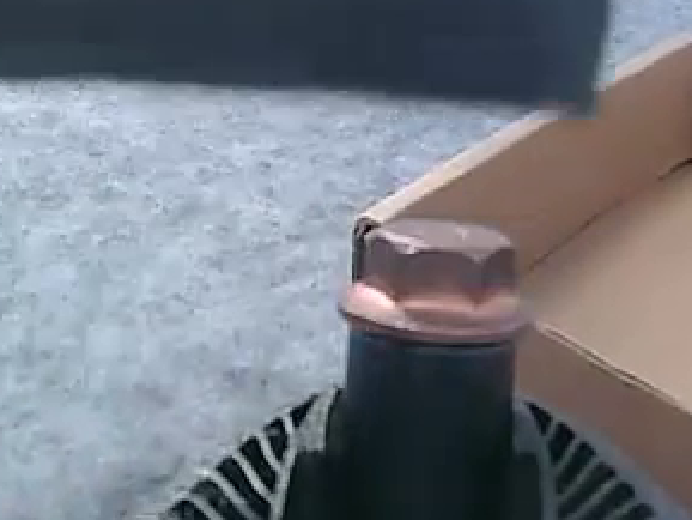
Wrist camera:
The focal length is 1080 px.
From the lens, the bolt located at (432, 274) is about 11 cm away.
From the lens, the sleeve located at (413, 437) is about 11 cm away.
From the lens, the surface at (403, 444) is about 12 cm away.
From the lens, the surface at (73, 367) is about 27 cm away.
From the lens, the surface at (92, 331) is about 28 cm away.
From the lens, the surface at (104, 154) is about 35 cm away.
